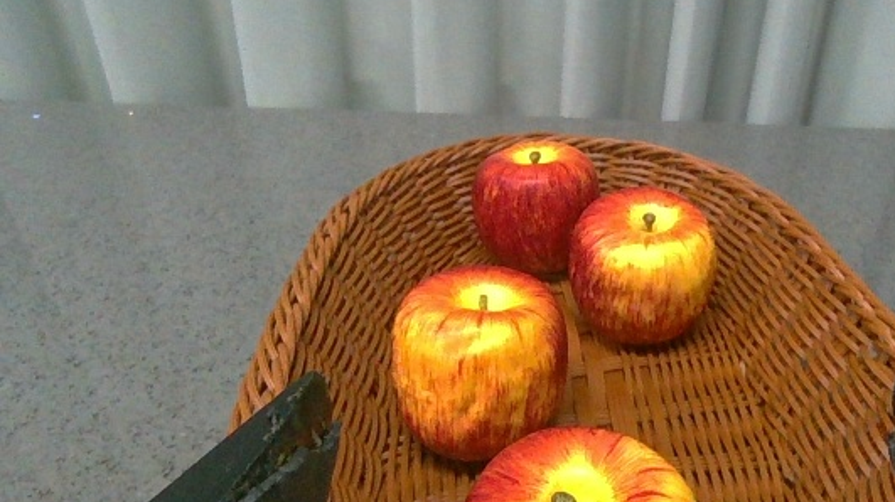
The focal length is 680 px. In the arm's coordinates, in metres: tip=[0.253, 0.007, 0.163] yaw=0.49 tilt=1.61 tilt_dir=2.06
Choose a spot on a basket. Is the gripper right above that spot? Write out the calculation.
Basket: at (809, 379)
Spot straight below the gripper: below the image
Gap right in the image ≈ 0.110 m
Gap up in the image ≈ 0.140 m
Image right, in the arm's axes = (cos(yaw), sin(yaw)) = (cos(0.49), sin(0.49)) = (0.882, 0.471)
Image up, in the arm's axes = (-sin(yaw), cos(yaw)) = (-0.471, 0.882)
Move = gap right · image right + gap up · image up = 0.110 · (0.882, 0.471) + 0.140 · (-0.471, 0.882) = (0.031, 0.175) m
New position = tip + move = (0.253, 0.007) + (0.031, 0.175) = (0.284, 0.182) m
Distance to move = √(0.031² + 0.175²) = 0.178 m
Lined up (within 0.02 m)? 0.178 ≥ 0.02, so no
